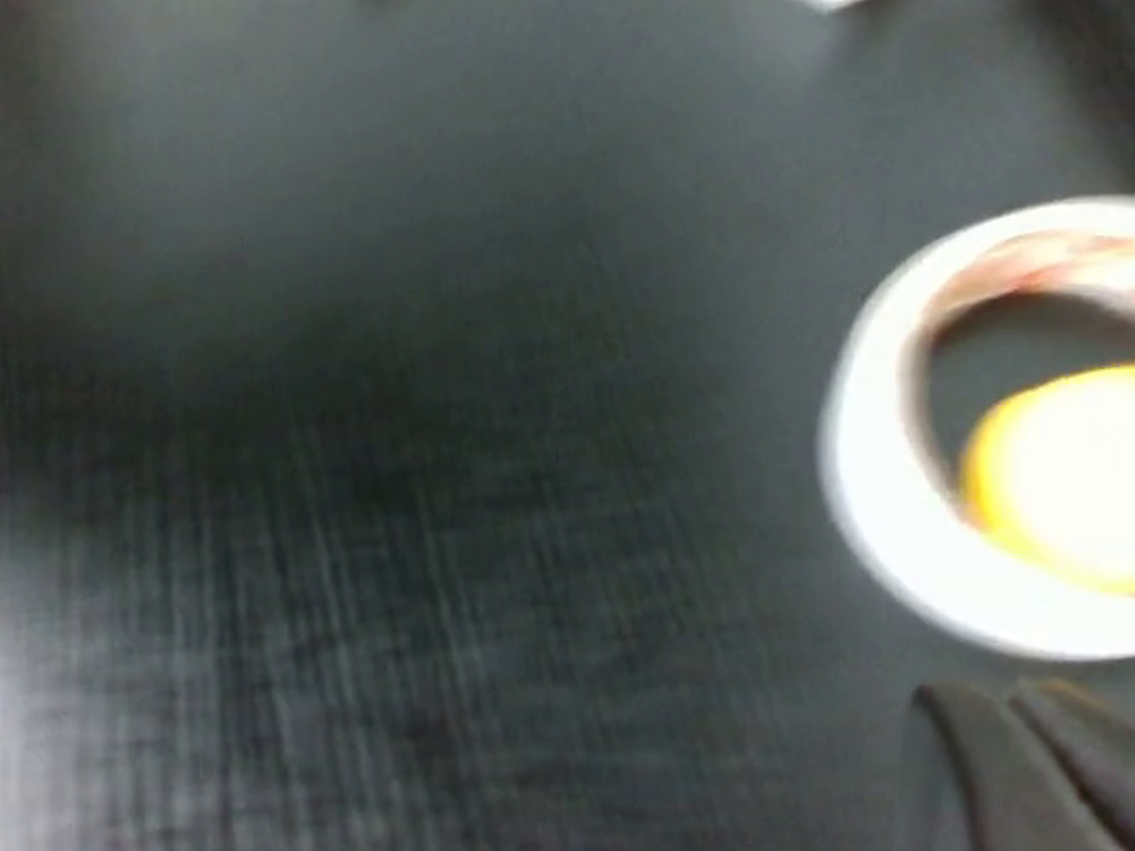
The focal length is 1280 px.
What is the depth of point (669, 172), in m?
0.313
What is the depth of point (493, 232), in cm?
30.8
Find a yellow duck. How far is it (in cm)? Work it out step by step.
Position in the image: (1066, 459)
Endpoints: (1063, 378), (1063, 578)
Size in pixels = 578 - 378 = 200 px
Actual size: about 4.0 cm
Depth = focal length * actual size / size in pixels = 1280 * 4.0 / 200 = 25.6 cm
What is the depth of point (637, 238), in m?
0.305
